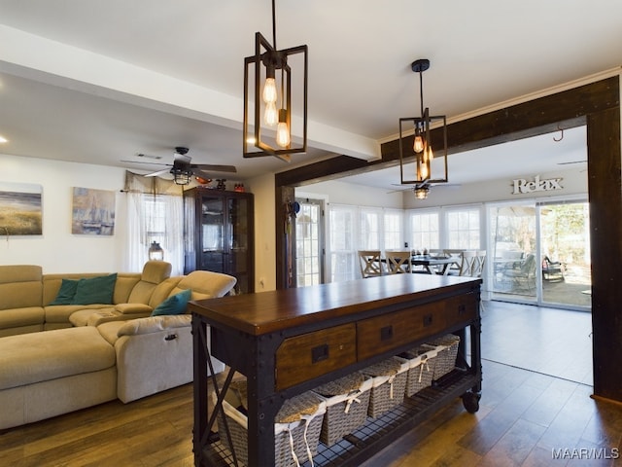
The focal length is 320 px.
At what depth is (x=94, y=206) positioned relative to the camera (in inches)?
191

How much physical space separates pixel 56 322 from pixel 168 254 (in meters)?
1.81

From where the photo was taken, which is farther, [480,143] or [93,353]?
[480,143]

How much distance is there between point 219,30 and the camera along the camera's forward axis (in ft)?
6.13

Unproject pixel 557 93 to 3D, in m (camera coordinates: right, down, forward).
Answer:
(2.00, -1.13, 2.63)

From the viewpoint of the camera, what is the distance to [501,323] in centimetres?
468

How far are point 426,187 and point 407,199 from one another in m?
3.85

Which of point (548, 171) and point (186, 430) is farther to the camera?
point (548, 171)

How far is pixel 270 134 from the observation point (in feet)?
9.49

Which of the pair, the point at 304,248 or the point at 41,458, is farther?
the point at 304,248

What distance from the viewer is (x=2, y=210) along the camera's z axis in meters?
4.23

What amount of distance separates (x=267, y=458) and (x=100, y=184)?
5042 mm

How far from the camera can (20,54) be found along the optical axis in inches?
72.2

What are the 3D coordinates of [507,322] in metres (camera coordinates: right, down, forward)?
(2.87, 1.30, 4.72)

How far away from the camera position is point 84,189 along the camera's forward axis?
4.77 meters

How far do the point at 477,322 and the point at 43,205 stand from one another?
547 cm

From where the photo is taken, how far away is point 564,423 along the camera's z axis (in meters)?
2.15

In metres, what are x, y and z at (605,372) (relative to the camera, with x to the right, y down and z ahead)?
(2.21, 1.04, 2.43)

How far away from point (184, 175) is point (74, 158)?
1.89 metres

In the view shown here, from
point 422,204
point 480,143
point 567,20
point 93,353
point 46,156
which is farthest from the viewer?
point 422,204

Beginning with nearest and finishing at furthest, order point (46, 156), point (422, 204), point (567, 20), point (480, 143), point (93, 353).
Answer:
1. point (567, 20)
2. point (93, 353)
3. point (480, 143)
4. point (46, 156)
5. point (422, 204)

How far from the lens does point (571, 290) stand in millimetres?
5555

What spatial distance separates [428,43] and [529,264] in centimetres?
549
